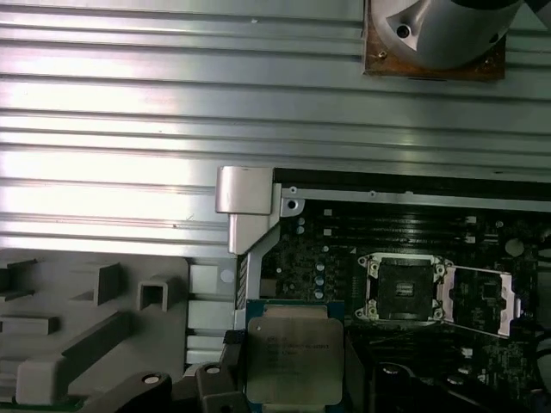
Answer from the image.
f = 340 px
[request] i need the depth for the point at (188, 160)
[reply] The camera is 38.6 cm from the point at (188, 160).
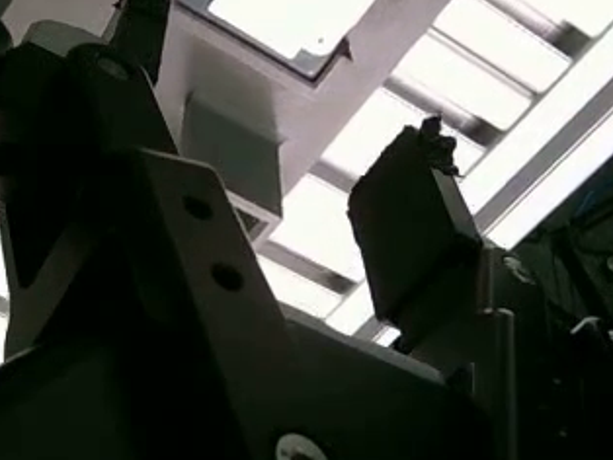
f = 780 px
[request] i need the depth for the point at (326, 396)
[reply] The camera is 7.4 cm from the point at (326, 396).
